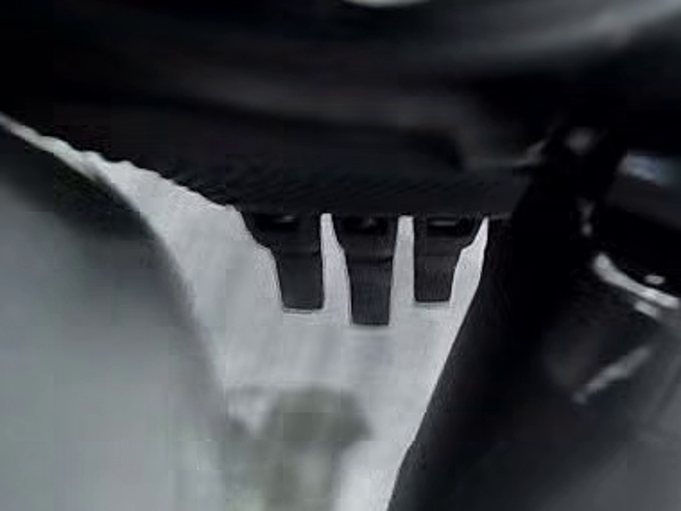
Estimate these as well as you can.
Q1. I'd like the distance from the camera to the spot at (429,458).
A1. Roughly 6.9 centimeters.

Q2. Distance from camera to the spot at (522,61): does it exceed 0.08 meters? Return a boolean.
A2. False

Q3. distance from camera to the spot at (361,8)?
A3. Roughly 5.4 centimeters.

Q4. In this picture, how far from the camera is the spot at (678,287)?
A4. Roughly 5.0 centimeters.

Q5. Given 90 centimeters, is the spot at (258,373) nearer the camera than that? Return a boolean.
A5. True

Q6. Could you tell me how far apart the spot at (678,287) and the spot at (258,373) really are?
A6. Roughly 59.2 centimeters.

